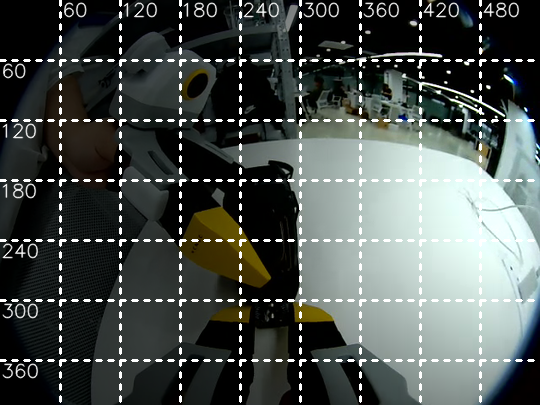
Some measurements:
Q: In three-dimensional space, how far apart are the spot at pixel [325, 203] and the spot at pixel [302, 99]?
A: 141.1in.
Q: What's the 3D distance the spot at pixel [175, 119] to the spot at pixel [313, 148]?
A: 12.5in.
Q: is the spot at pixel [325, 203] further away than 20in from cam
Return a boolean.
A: False
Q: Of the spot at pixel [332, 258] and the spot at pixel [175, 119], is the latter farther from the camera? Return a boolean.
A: False
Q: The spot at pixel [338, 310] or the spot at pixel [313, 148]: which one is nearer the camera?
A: The spot at pixel [338, 310].
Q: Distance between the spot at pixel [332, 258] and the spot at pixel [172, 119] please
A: 7.0in.
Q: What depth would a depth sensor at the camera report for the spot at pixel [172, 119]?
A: 4.0in.
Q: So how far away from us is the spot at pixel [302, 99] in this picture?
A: 116.5in.
